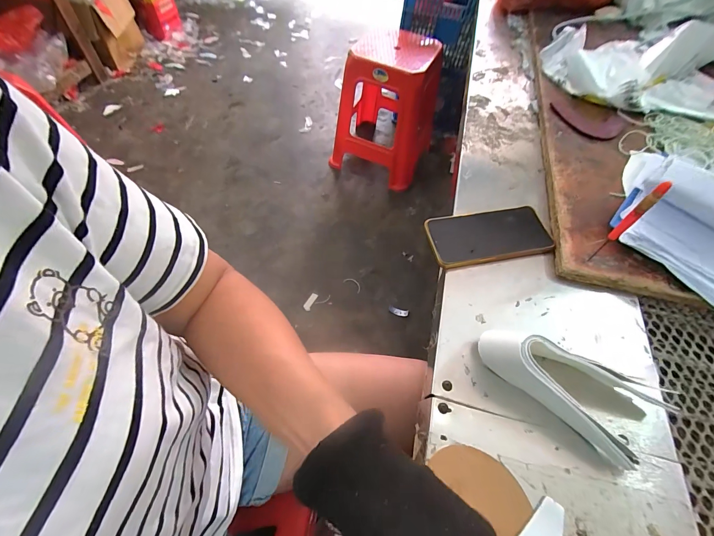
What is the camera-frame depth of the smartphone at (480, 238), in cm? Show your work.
Opposite edges: (430, 247), (545, 228)
True span across the line of sight ≈ 15.7 cm
Span in the image = √((545 − 430)² + (247 − 228)²) = 117 px
Focal length ≈ 320 px
Distance = focal length × true span / span in the image = 320 × 15.7 / 117 = 42.9 cm
